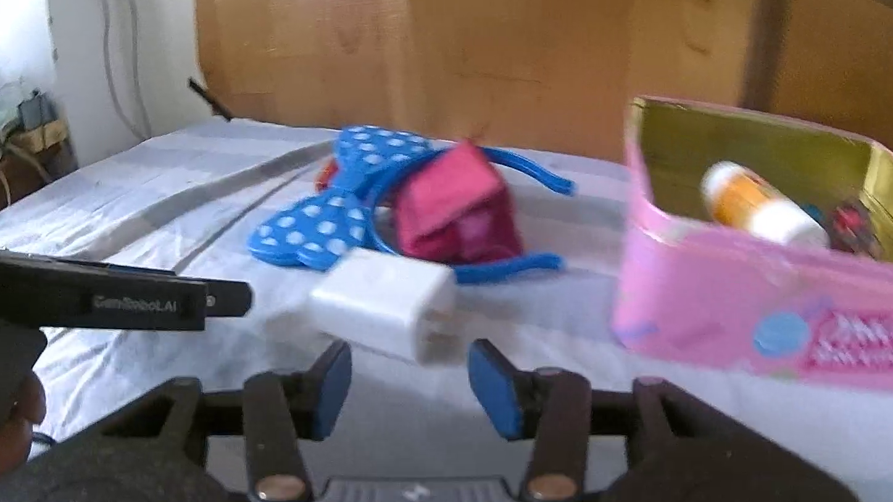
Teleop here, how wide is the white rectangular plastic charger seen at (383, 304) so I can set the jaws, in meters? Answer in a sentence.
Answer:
The span of the white rectangular plastic charger seen at (383, 304) from edge to edge is 0.063 meters.
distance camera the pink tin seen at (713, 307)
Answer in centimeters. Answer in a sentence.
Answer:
The estimated depth of the pink tin seen at (713, 307) from the camera is 16.9 centimeters.
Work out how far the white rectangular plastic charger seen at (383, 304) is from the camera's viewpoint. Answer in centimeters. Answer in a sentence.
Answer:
The z-distance from the camera to the white rectangular plastic charger seen at (383, 304) is 19.9 centimeters.
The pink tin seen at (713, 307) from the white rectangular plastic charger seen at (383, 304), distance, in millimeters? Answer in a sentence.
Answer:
Between the pink tin seen at (713, 307) and the white rectangular plastic charger seen at (383, 304), the distance is 147 millimeters.
